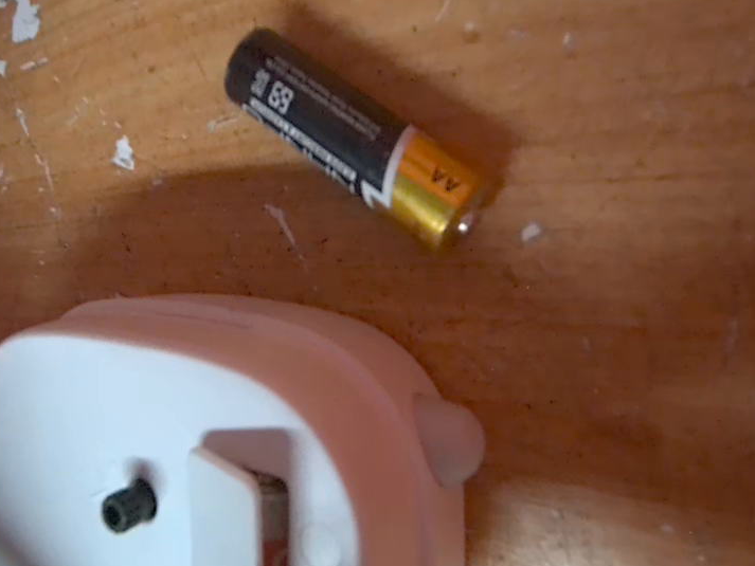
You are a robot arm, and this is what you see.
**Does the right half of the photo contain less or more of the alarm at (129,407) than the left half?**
Less

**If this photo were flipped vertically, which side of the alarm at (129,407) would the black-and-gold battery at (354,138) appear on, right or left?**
Right

